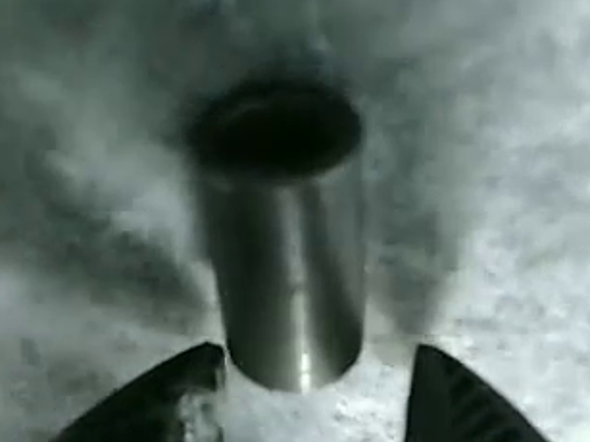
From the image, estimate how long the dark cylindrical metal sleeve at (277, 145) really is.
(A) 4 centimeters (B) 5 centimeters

A

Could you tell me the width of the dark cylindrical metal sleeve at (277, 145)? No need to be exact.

2 centimeters

